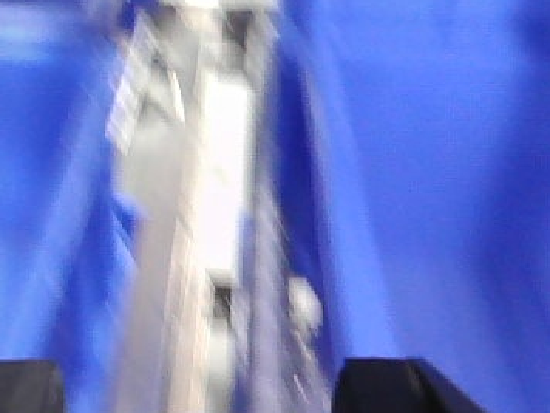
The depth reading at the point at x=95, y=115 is 408 millimetres.
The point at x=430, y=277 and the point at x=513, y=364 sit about 79 millimetres from each other.
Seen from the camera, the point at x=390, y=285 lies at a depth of 532 millimetres.
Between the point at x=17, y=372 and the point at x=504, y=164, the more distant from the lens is the point at x=504, y=164.
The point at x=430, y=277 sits 535 millimetres from the camera.
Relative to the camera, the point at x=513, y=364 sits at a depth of 486 millimetres.
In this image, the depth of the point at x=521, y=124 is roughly 497 millimetres.
